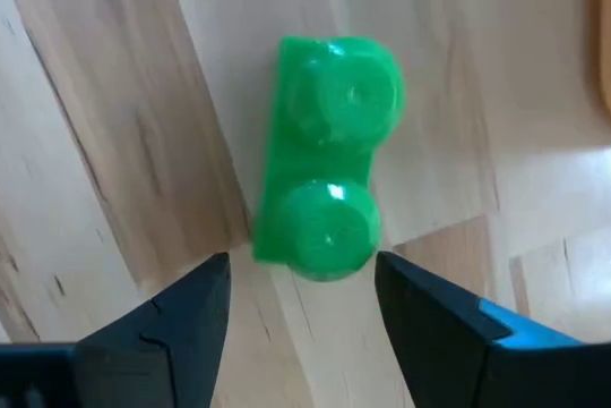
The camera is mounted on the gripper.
tool-frame move to the bright green two-stud block:
0.4 cm right, then 3.3 cm up, then 0.5 cm forward
